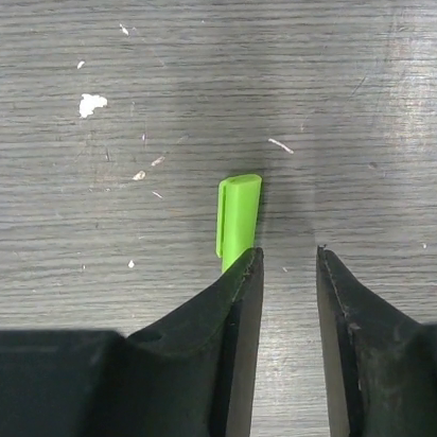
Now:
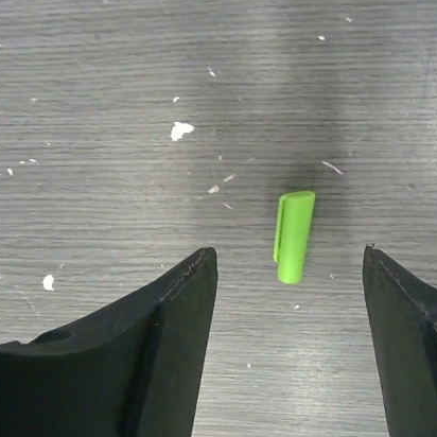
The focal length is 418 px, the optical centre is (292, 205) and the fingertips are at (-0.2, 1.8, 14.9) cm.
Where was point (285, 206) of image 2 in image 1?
[227, 193]
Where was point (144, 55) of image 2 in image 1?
[32, 6]
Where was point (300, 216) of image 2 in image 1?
[245, 205]
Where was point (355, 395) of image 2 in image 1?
[316, 391]
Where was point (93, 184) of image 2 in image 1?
out of view
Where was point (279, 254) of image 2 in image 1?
[222, 247]
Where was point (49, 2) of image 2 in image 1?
out of view
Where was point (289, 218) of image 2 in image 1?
[231, 207]
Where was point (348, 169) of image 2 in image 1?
[300, 147]
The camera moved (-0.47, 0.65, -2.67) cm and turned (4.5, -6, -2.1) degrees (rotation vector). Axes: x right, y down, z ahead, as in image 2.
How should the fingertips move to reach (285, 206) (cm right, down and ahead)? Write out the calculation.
In image 1: (227, 193)
Lens distortion: small
Without the rotation = (227, 193) rotated by (-4.5, 6, 2.1) degrees = (271, 224)
Disparity in y = 224 − 206 = 18 px
Pixels from centre = 224 − 205 = 19 px
Depth = (focal length × move down − pixels from centre × move ahead) ÷ disparity = (418 × 0.65 − 19 × (-2.67)) ÷ 18 = (271.7 − (-50.73)) ÷ 18 = 322.43 ÷ 18 = 17.9 cm
Right of the camera = (x − centre x) × depth ÷ focal length = (285 − 292) × 17.9 ÷ 418 = -0.3 cm
Down from the camera = (y − centre y) × depth ÷ focal length = (206 − 205) × 17.9 ÷ 418 = 0.0 cm
Offset = (right, down, depth) − fingertips = (-0.3, 0.0, 17.9) − (-0.2, 1.8, 14.9) = (-0.1, -1.8, 3.0) cm
Would closing now pinch that exact spot? no
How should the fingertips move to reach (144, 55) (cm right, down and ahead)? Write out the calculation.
In image 1: (32, 6)
Lens distortion: small
Without the rotation = (32, 6) rotated by (-4.5, 6, 2.1) degrees = (102, 47)
Disparity in x = 102 − 144 = -42 px
Pixels from centre = 102 − 292 = -190 px
Depth = (focal length × move right − pixels from centre × move ahead) ÷ disparity = (418 × (-0.47) − (-190) × (-2.67)) ÷ (-42) = (-196.46 − 507.3) ÷ (-42) = -703.76 ÷ (-42) = 16.8 cm
Right of the camera = (x − centre x) × depth ÷ focal length = (144 − 292) × 16.8 ÷ 418 = -5.9 cm
Down from the camera = (y − centre y) × depth ÷ focal length = (55 − 205) × 16.8 ÷ 418 = -6.0 cm
Offset = (right, down, depth) − fingertips = (-5.9, -6.0, 16.8) − (-0.2, 1.8, 14.9) = (-5.7, -7.8, 1.9) cm
Would closing now pinch that exact spot? no
